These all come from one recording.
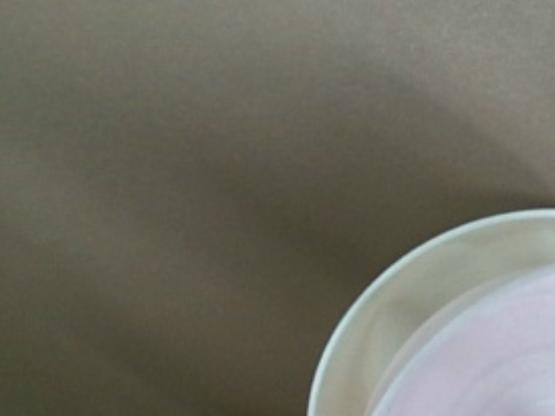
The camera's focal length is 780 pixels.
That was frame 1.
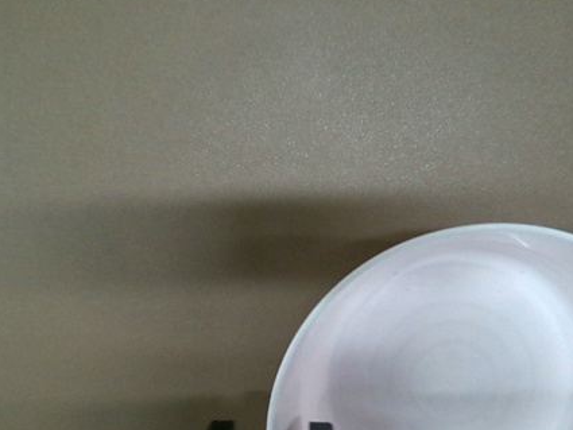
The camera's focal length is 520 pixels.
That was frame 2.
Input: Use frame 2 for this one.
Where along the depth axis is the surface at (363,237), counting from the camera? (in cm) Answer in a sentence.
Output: Judging by eye, the surface at (363,237) is 17.7 centimetres from the camera.
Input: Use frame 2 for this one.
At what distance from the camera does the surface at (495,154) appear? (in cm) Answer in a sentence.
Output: Along the camera's viewing axis, the surface at (495,154) is 17.1 centimetres out.
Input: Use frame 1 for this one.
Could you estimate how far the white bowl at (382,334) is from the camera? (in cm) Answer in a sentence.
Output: The white bowl at (382,334) has a depth from the camera of 22.8 centimetres.
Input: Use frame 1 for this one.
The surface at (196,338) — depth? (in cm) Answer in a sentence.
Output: The surface at (196,338) has a depth from the camera of 24.8 centimetres.
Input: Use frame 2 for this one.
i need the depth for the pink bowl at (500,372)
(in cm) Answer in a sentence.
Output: The distance between the lens and the pink bowl at (500,372) is 17.6 centimetres.
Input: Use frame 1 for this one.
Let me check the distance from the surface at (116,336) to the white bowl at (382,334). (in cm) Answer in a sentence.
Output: The estimated distance from the white bowl at (382,334) to the surface at (116,336) is 8.4 centimetres.
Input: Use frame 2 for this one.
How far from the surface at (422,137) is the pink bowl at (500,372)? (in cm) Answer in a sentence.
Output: The real-world distance between the pink bowl at (500,372) and the surface at (422,137) is approximately 8.6 centimetres.
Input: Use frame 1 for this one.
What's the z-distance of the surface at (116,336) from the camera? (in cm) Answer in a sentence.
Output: The depth at the surface at (116,336) is 25.2 centimetres.
